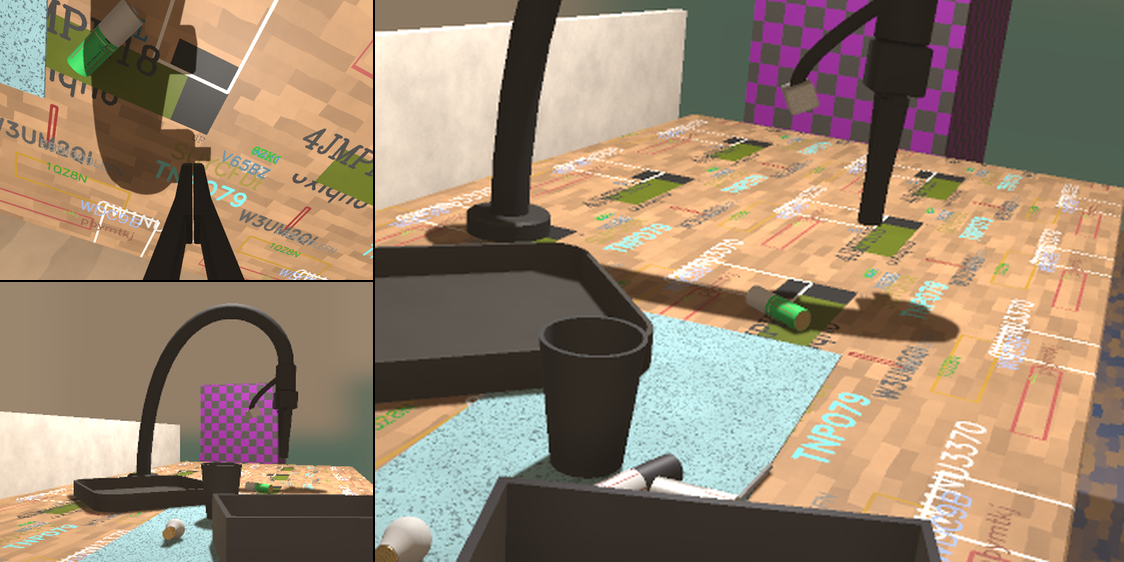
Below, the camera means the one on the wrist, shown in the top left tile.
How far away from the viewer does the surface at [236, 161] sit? The depth is 21.0 centimetres.
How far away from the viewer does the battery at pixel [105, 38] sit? The depth is 14.4 centimetres.
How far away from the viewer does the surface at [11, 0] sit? The depth is 15.2 centimetres.
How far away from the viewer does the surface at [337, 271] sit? The depth is 28.5 centimetres.
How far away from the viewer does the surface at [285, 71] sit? The depth is 16.7 centimetres.
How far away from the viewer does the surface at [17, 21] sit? The depth is 15.8 centimetres.
